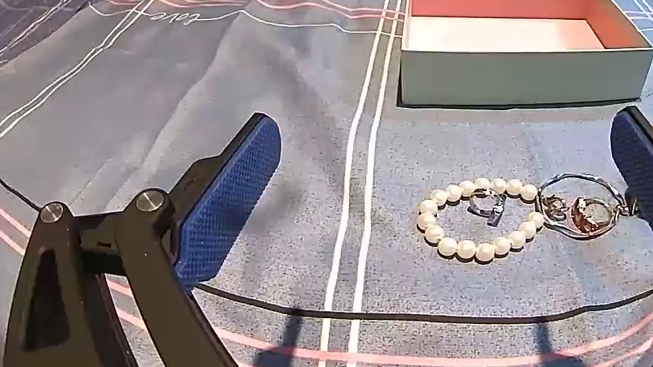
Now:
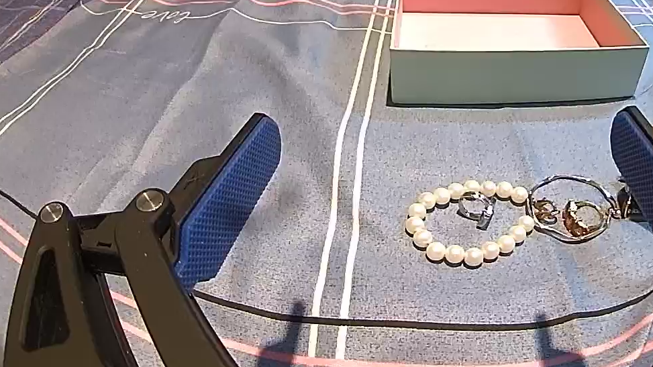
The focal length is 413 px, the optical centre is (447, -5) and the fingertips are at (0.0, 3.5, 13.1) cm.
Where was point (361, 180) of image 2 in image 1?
[373, 178]
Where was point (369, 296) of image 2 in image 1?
[382, 290]
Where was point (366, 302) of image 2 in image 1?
[379, 296]
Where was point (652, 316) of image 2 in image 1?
out of view
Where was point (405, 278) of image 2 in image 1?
[417, 272]
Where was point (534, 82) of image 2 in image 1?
[542, 84]
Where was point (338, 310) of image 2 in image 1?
[351, 305]
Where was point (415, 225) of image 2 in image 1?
[427, 221]
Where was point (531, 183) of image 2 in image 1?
[540, 181]
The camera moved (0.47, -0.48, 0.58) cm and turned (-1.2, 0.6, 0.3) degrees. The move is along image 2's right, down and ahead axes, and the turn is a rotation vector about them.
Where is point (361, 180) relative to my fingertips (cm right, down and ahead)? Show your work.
Match in image 1: (373, 178)
Lens distortion: too large to triangulate
Estimated depth ~ 22.1 cm
Right of the camera ~ -5.0 cm
Down from the camera ~ 10.9 cm
From the fingertips = (right, down, depth) - fingertips = (-5.0, 10.9, 22.1) - (0.0, 3.5, 13.1) = (-5.0, 7.4, 9.0) cm
If I closed now, would that point be between the fingertips? no
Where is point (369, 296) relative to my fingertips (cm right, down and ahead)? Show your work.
Match in image 1: (382, 290)
Lens distortion: too large to triangulate
Estimated depth ~ 14.6 cm
Right of the camera ~ -3.5 cm
Down from the camera ~ 13.4 cm
From the fingertips = (right, down, depth) - fingertips = (-3.5, 13.4, 14.6) - (0.0, 3.5, 13.1) = (-3.5, 9.9, 1.5) cm
If I closed now, would that point be between the fingertips? no
